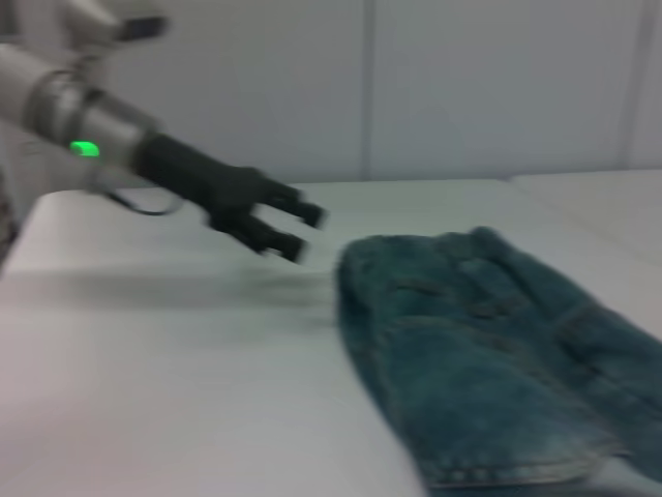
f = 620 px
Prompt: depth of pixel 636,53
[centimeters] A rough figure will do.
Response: 85 centimeters

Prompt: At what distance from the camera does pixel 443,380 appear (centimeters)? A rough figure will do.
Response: 34 centimeters

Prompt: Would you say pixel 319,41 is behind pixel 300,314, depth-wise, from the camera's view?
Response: yep

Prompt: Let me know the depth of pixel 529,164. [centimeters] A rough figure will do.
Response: 89 centimeters

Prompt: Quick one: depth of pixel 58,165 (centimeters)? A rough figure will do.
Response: 78 centimeters

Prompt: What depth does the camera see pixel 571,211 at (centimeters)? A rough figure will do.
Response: 75 centimeters

